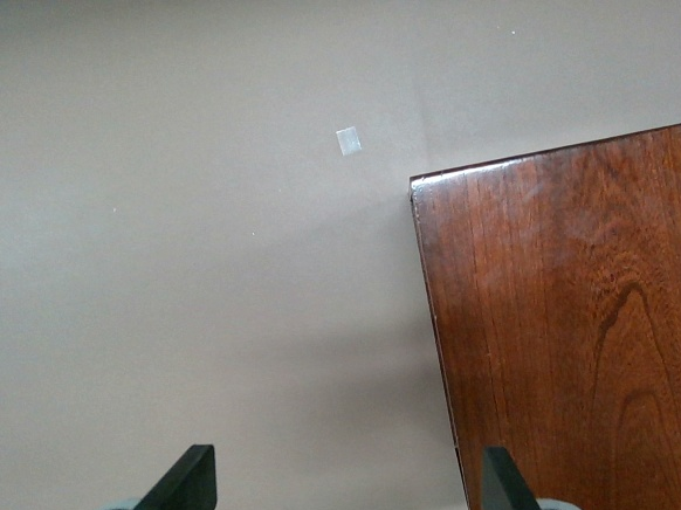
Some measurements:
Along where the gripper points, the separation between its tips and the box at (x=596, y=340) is 198 mm.
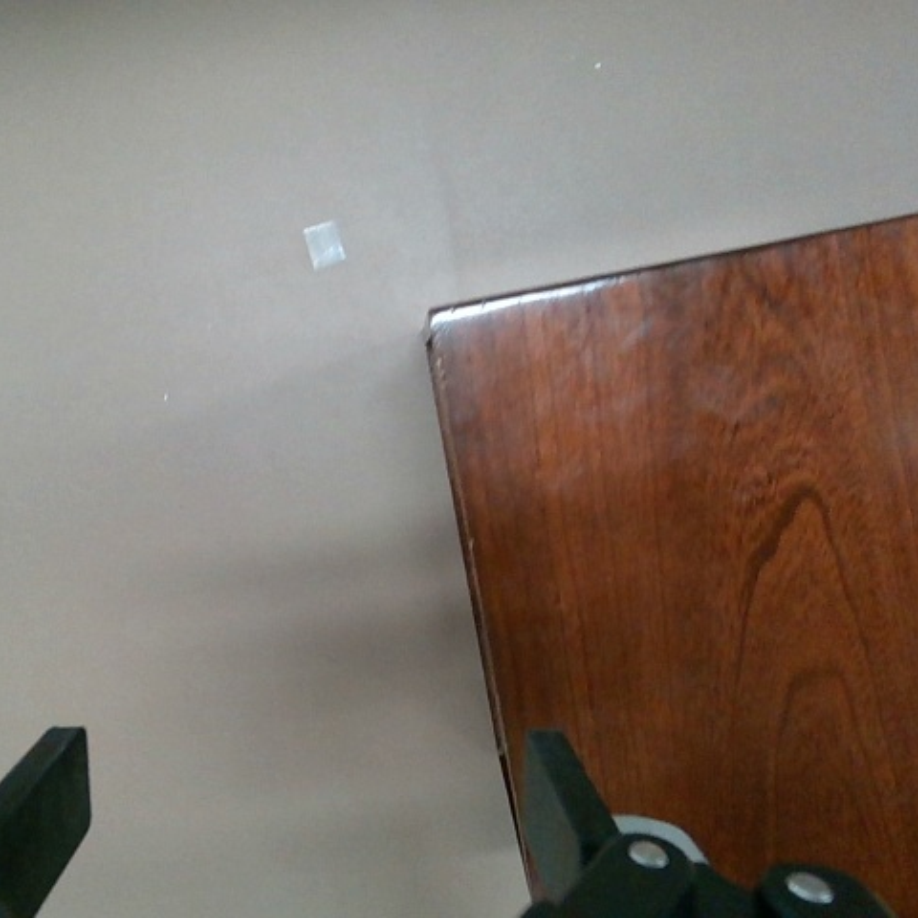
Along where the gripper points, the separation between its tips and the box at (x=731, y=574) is 186 mm.
